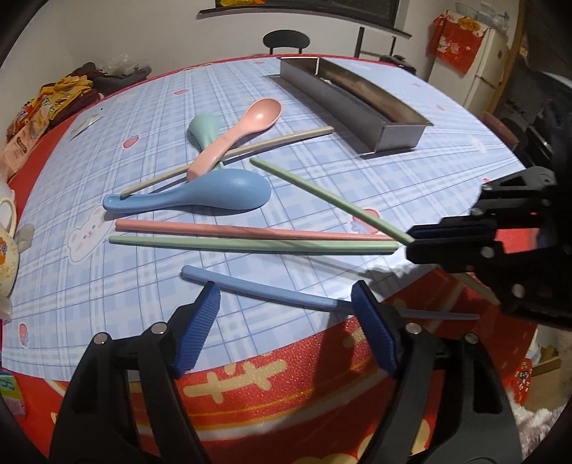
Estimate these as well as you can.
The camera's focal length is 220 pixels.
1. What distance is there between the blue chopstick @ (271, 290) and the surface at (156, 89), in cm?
46.3
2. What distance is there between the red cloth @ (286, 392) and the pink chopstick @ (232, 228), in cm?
11.0
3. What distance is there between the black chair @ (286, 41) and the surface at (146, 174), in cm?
113.6
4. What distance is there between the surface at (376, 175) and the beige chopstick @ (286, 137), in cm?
9.7
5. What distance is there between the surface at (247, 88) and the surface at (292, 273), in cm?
31.6
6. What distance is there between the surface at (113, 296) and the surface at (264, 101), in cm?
25.0
